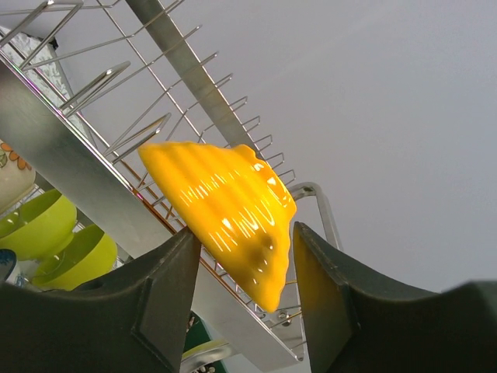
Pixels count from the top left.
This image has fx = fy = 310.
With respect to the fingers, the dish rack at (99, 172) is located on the left.
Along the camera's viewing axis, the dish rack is 5 inches out.
